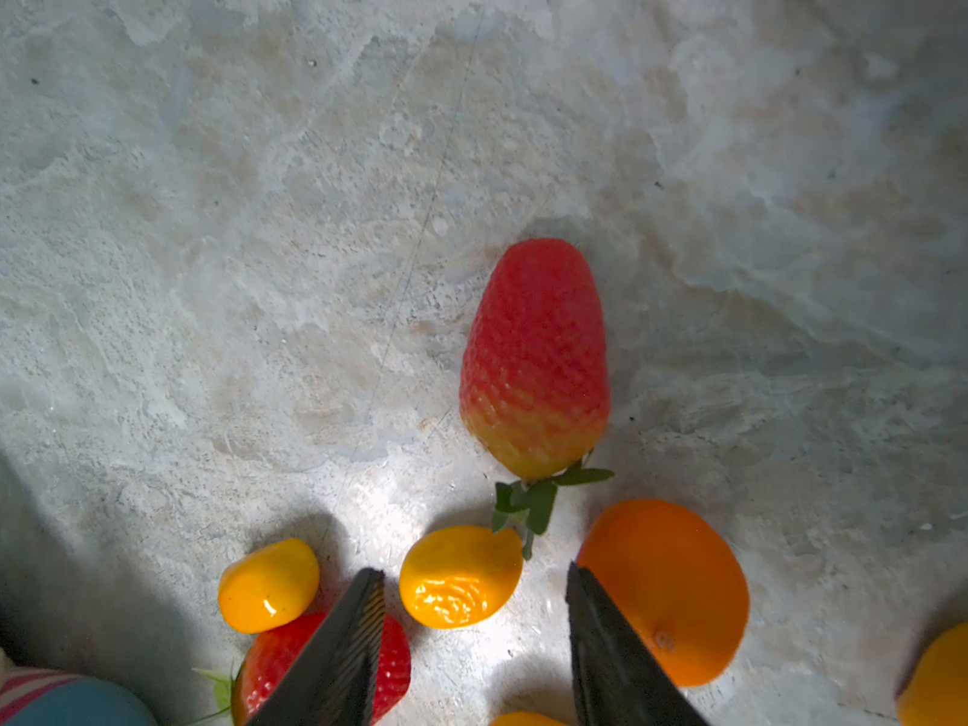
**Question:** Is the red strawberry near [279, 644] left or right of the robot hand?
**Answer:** left

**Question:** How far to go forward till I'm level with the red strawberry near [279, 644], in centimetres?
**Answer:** 1.6

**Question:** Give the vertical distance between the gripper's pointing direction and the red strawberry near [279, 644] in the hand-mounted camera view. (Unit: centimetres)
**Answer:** down: 4.7

